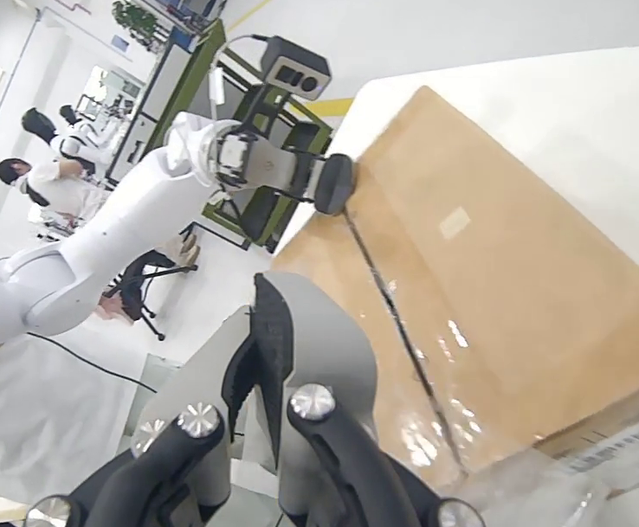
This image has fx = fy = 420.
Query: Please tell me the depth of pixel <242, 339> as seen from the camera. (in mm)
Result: 107
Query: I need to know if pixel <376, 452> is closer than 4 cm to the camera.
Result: no
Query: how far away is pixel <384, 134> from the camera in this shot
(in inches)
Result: 16.1
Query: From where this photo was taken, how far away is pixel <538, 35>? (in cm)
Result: 148.9
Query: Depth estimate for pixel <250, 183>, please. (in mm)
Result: 416
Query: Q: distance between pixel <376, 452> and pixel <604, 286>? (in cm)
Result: 19.0
